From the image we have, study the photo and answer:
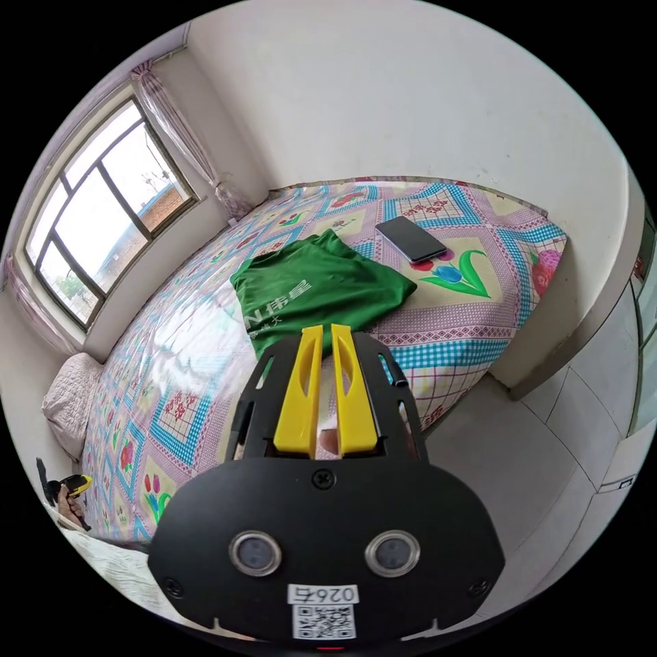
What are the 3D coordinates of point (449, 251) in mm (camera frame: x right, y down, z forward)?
(256, -167, 341)

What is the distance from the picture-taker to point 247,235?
1.00 meters

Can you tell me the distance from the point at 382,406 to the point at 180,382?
56.8 centimetres

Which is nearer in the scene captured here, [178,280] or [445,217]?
[445,217]

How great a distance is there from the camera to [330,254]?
40.8cm

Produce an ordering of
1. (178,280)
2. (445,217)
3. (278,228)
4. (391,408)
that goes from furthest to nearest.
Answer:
(178,280)
(278,228)
(445,217)
(391,408)

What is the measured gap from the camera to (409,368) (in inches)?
10.13

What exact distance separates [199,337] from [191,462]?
1.187 feet

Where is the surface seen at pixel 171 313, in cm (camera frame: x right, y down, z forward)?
(-81.3, -9.2, 80.0)

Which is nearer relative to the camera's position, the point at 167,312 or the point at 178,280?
the point at 167,312

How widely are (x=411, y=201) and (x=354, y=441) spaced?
0.70m

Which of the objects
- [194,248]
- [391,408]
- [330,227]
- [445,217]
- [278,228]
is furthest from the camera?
[194,248]

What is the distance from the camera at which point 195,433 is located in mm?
310

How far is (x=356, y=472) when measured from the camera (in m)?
0.05

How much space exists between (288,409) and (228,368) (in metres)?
0.37

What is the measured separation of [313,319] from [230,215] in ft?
5.98

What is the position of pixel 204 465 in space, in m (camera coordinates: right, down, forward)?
(-0.230, 0.248, 0.263)

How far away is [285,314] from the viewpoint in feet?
1.22

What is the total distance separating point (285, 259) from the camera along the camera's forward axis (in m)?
0.50

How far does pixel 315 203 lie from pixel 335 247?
0.61 metres

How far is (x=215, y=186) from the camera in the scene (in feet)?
4.21

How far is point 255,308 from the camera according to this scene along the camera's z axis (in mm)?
410

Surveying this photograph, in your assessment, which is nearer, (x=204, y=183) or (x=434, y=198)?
(x=434, y=198)
